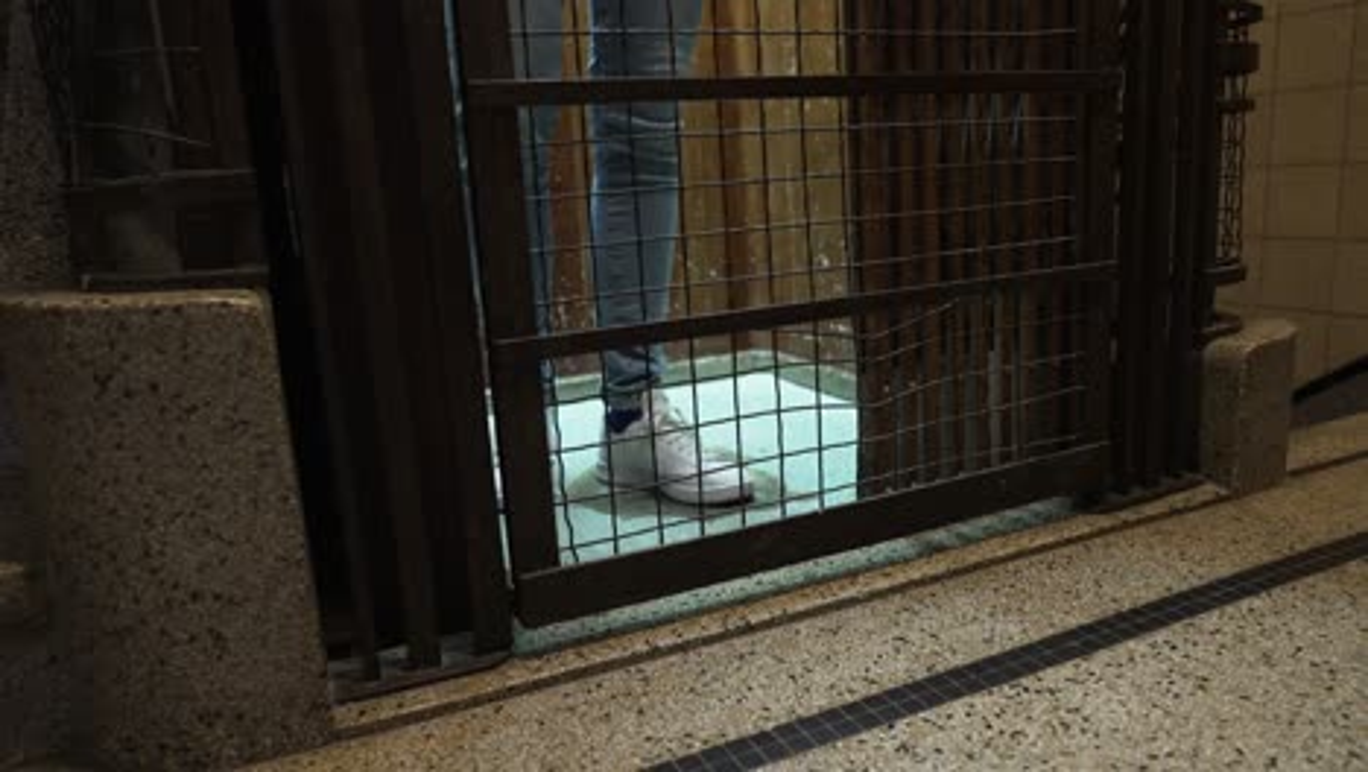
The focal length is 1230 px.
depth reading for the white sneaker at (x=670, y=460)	2.05 metres
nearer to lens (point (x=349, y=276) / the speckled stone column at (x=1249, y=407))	Point (x=349, y=276)
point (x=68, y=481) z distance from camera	1.30 metres
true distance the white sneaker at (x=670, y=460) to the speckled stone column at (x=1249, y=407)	0.92 metres
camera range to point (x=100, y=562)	1.31 metres
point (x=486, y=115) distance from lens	1.43 metres
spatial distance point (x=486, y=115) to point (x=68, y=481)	0.61 metres
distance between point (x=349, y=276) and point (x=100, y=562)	0.41 metres
